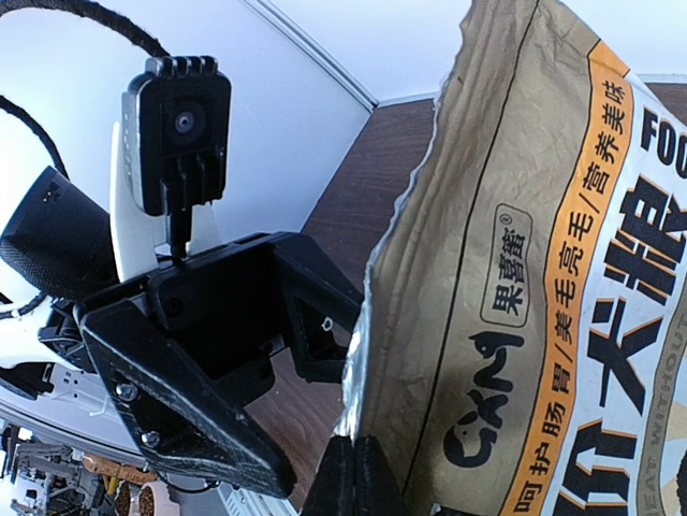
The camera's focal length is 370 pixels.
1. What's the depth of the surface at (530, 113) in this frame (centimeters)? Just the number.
15.3
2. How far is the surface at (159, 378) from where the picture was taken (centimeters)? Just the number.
8.3
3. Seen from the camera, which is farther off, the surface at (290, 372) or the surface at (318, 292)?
surface at (290, 372)
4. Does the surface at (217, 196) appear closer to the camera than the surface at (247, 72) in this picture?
Yes.
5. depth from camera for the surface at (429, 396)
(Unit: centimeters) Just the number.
11.7
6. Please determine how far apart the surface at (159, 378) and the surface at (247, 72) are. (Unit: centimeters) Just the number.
73.9
